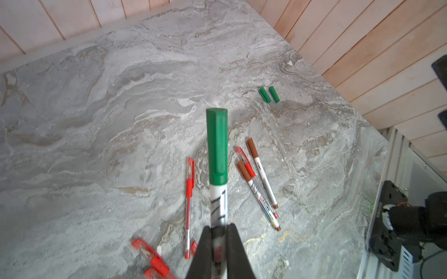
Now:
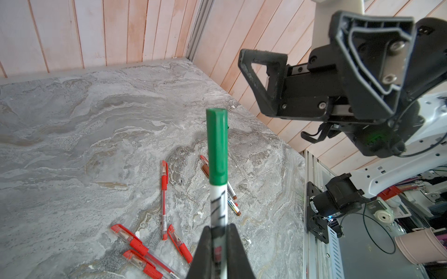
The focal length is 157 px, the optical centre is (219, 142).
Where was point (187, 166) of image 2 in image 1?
hidden
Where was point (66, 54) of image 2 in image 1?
[74, 11]
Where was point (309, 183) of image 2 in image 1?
[387, 182]
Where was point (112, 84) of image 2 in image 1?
[131, 49]
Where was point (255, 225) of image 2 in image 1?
[298, 243]
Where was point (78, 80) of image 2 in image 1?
[92, 49]
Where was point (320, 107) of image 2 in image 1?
moved
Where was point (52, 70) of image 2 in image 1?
[66, 35]
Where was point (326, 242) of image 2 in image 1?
[394, 269]
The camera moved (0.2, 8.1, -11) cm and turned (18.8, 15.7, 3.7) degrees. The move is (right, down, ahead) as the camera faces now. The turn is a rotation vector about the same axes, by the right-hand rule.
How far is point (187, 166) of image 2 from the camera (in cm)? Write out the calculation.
In image 1: hidden, so can't triangulate
Estimated depth ~ 37.6 cm
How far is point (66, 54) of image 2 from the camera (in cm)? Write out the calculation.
In image 1: (74, 11)
Lens distortion: small, but non-square pixels can throw off triangulation
Estimated depth ~ 37.7 cm
